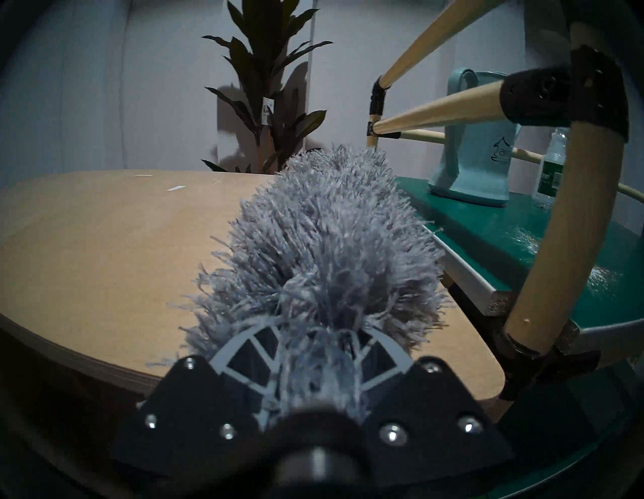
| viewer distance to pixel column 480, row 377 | 10 centimeters |
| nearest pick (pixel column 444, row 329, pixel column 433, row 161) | pixel column 444, row 329 |
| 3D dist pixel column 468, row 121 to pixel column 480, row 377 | 18 centimeters |
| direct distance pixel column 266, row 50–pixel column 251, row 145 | 50 centimeters |
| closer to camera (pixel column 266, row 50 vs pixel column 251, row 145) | pixel column 266, row 50 |
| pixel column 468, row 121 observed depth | 18 centimeters |
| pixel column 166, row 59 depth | 129 centimeters |
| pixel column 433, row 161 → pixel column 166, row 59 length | 180 centimeters |
